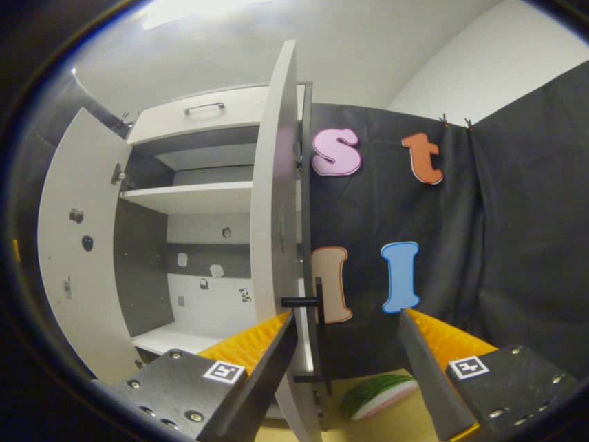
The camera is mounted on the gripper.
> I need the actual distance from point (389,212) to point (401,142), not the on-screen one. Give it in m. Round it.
Approx. 0.35 m.
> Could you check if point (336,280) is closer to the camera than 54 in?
Yes.
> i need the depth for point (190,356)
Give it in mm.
Approx. 80 mm.
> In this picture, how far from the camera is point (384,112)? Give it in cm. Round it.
Approx. 83 cm.
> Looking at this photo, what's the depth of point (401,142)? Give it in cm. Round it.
Approx. 78 cm.
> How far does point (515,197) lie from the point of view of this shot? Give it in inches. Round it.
Approx. 20 in.
